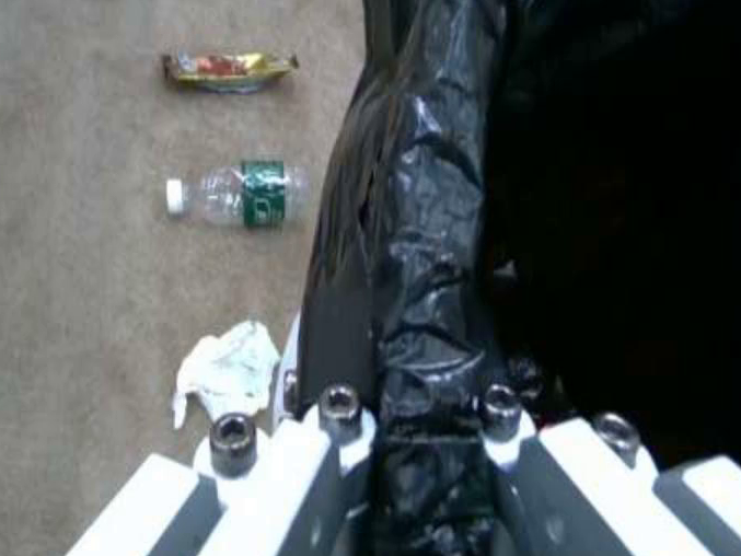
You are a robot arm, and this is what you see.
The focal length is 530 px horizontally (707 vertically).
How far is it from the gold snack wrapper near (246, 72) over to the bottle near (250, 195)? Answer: 21.4cm.
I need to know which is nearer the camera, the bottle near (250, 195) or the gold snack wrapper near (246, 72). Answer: The bottle.
